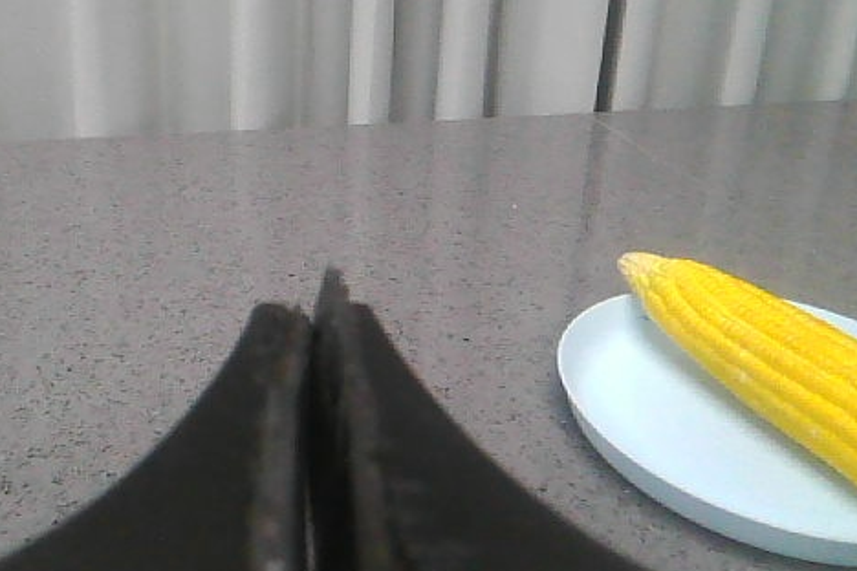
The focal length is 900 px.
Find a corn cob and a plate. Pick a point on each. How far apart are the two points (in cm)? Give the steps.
Corn cob: at (804, 376), depth ~ 37.6 cm
Plate: at (671, 430), depth ~ 39.4 cm
Gap in the image plane ~ 5.6 cm
Depth gap = 39.4 - 37.6 = 1.8 cm
Distance = sqrt(gap in the image plane**2 + depth gap**2) = sqrt(5.6**2 + 1.8**2) = 5.9 cm
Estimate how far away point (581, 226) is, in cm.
60.2
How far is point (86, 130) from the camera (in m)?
0.762
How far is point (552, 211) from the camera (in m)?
0.625
